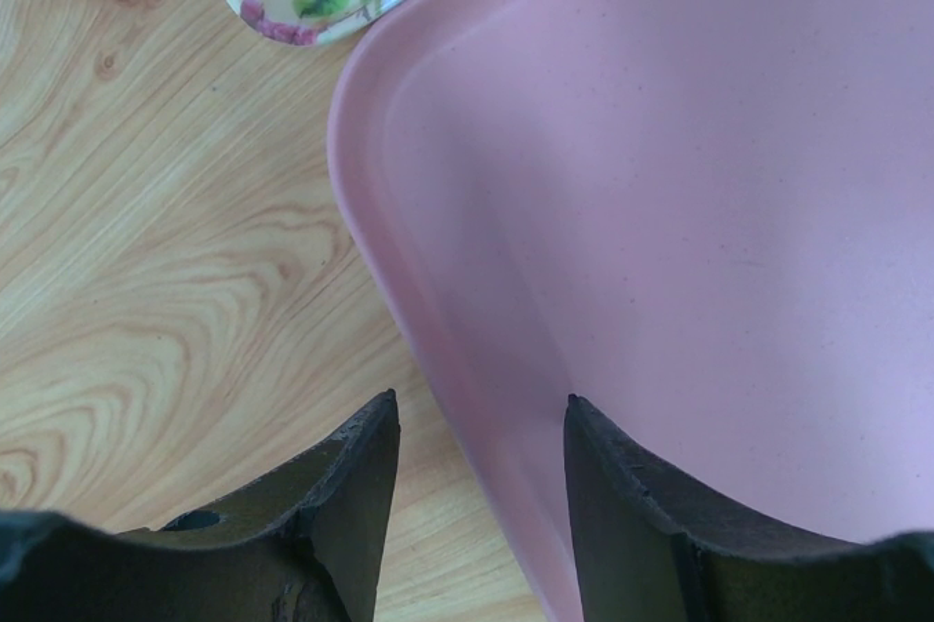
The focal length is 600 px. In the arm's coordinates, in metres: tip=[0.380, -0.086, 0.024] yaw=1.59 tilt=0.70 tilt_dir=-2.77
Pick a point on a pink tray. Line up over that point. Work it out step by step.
Pink tray: at (701, 206)
Where the gripper would land: (490, 395)
Error right in the image ≈ 0.048 m
Error up in the image ≈ 0.050 m
Image right, in the arm's axes = (cos(yaw), sin(yaw)) = (cos(1.59), sin(1.59)) = (-0.019, 1.000)
Image up, in the arm's axes = (-sin(yaw), cos(yaw)) = (-1.000, -0.019)
Move = error right * image right + error up * image up = 0.048 * (-0.019, 1.000) + 0.050 * (-1.000, -0.019) = (-0.051, 0.047) m
New position = tip + move = (0.380, -0.086) + (-0.051, 0.047) = (0.329, -0.039) m
Distance to move = sqrt((-0.051)^2 + 0.047^2) = 0.069 m
Lined up to begin with (within 0.02 m)? 0.069 >= 0.02, so no
